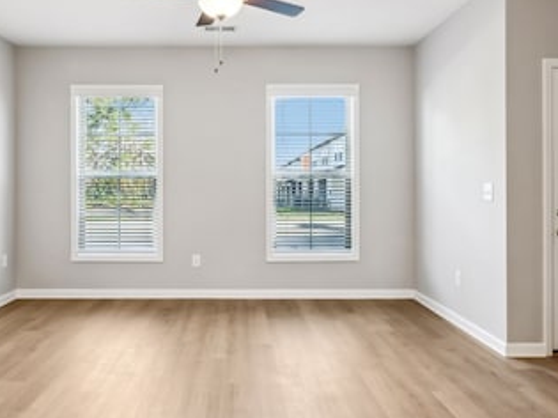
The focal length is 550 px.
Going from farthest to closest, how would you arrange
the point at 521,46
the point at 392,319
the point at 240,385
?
the point at 392,319, the point at 521,46, the point at 240,385

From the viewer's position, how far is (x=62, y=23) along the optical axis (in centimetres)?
512

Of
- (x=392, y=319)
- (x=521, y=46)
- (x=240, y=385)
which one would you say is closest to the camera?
(x=240, y=385)

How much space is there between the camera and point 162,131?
19.8ft

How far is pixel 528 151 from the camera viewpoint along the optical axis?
4.23 meters

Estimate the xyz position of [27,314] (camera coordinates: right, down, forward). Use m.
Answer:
(-2.47, 1.03, 5.26)

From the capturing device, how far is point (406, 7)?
16.1 feet

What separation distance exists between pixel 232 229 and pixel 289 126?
132cm

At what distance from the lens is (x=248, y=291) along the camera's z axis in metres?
6.16

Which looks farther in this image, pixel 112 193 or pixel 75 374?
pixel 112 193

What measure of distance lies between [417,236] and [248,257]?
1.88 m

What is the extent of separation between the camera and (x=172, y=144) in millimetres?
6039

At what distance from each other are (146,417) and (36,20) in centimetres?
389

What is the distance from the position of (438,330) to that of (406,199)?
1.77 meters

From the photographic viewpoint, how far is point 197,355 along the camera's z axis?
13.3 ft

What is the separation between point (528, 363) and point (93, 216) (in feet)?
14.5

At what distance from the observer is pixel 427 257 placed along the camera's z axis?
5.97 meters

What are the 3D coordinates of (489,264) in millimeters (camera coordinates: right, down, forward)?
(1641, 432, 4529)

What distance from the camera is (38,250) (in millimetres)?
5972

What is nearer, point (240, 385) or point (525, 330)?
point (240, 385)

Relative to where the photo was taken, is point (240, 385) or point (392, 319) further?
point (392, 319)

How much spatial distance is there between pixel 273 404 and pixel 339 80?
4014mm

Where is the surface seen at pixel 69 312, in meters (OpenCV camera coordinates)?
(-2.08, 1.02, 5.37)
